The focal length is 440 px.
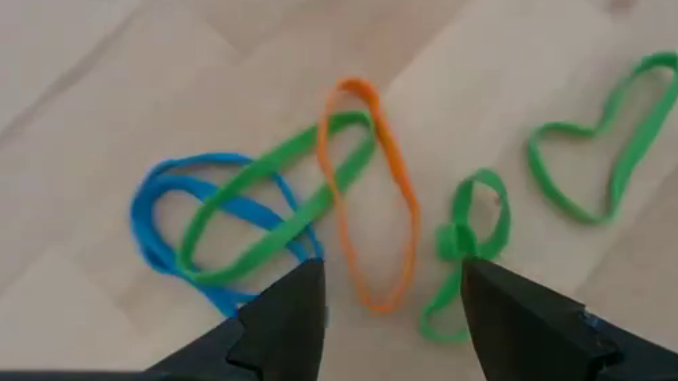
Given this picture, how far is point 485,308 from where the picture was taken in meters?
0.089

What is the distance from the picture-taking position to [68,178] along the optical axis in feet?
0.504

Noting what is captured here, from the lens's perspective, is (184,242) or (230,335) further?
(184,242)

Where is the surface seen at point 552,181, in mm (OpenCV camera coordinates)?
(72, -3, 147)

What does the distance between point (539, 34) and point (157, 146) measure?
0.143 metres

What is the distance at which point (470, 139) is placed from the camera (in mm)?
152

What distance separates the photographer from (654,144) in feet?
0.492

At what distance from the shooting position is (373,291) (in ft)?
0.461

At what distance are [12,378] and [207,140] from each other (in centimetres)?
12.6

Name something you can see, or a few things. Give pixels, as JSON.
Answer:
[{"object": "orange band", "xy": [368, 196]}]

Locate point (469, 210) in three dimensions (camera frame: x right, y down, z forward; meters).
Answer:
(0.043, 0.007, 0.146)

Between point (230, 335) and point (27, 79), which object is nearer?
point (230, 335)

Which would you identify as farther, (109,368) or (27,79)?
(27,79)

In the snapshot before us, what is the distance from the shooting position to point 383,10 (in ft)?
0.545

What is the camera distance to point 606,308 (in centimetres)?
13.7

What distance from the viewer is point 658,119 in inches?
5.96

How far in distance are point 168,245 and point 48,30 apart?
9.6 centimetres

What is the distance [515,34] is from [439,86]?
0.036 metres
